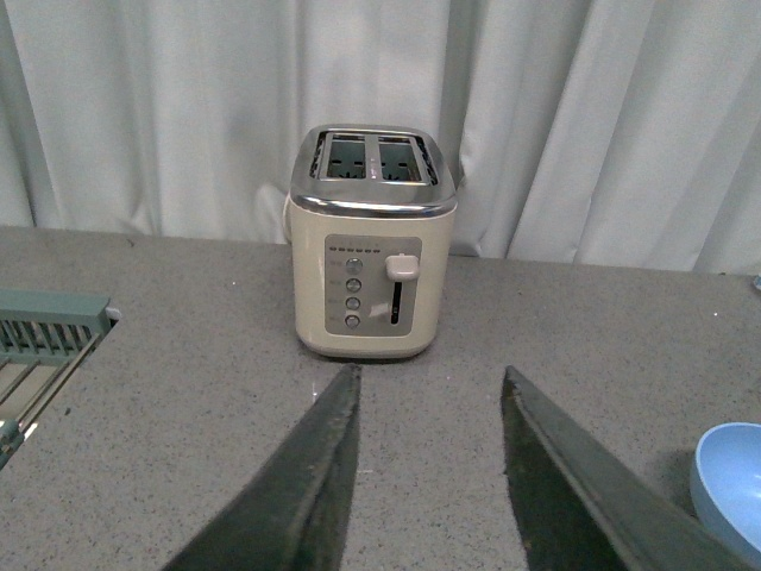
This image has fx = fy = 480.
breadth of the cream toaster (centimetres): 14.5
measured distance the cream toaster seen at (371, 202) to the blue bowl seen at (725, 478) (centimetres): 37.5
